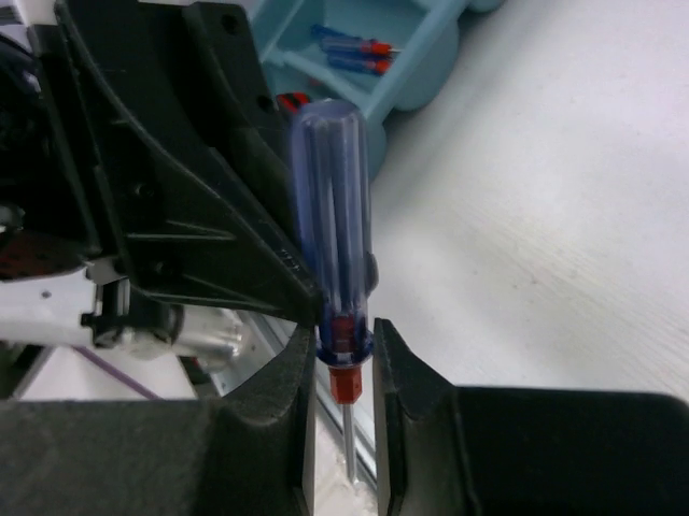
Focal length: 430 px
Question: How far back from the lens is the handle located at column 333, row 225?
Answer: Maybe 11.8 cm.

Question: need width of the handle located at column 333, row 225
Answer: Around 2.0 cm across.

